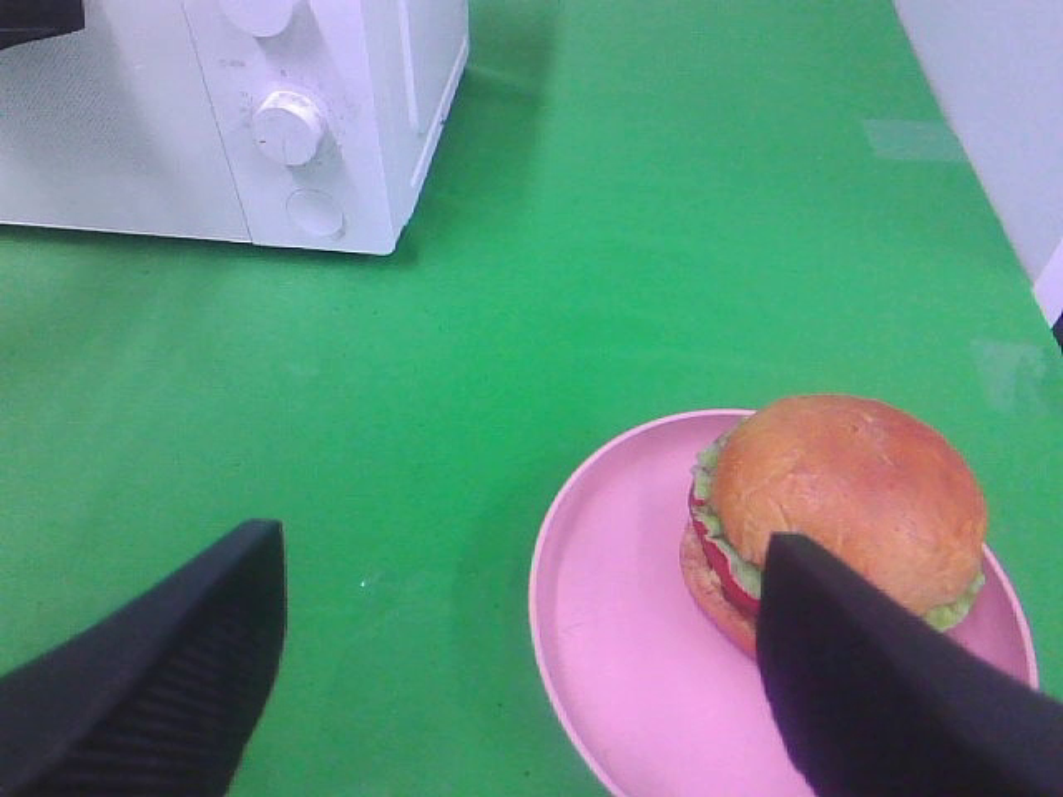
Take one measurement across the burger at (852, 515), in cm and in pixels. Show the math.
Actual size ≈ 12.9 cm
Endpoints: (682, 539), (982, 498)
Size in pixels = √((982 − 682)² + (539 − 498)²) = 303 px
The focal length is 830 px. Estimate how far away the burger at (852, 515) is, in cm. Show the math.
Depth = focal length × actual size / size in pixels = 830 × 12.9 / 303 = 35.3 cm
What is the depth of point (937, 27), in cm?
72.8
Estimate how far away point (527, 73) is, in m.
0.72
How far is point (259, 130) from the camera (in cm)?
45.3
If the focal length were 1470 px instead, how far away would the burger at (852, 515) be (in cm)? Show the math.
Depth = focal length × actual size / size in pixels = 1470 × 12.9 / 303 = 62.6 cm
